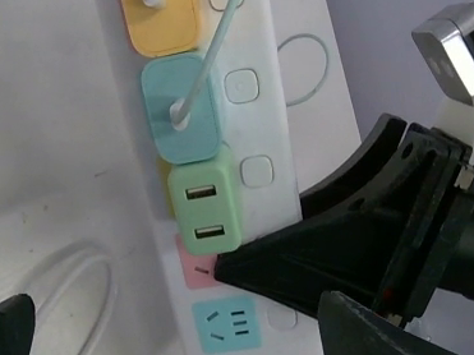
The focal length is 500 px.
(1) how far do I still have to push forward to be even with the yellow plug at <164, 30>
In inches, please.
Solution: 3.7
